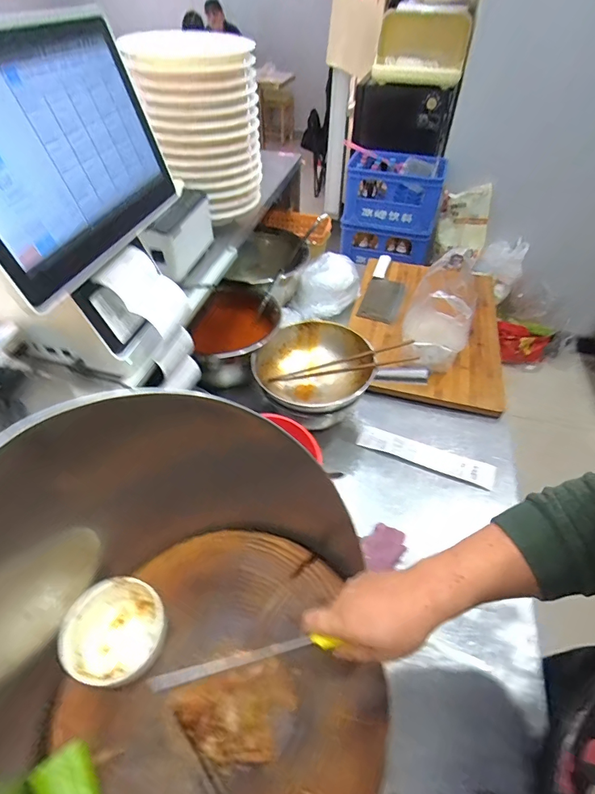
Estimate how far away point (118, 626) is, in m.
0.460
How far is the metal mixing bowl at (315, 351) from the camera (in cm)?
82.8
